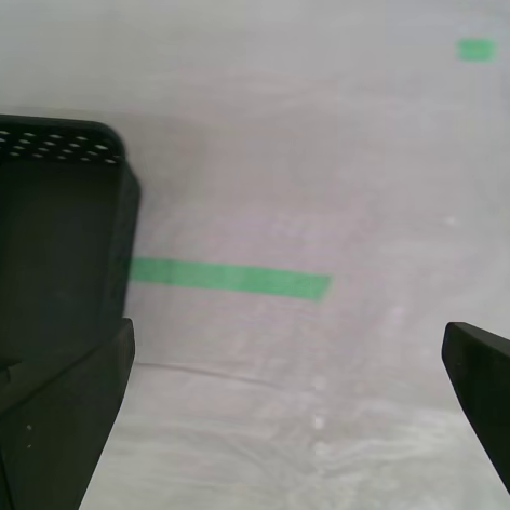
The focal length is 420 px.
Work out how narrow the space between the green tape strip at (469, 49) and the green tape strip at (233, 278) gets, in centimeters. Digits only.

21.6

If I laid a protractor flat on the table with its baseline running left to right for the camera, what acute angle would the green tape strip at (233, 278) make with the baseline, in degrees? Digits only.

6

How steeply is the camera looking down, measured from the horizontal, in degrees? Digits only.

78

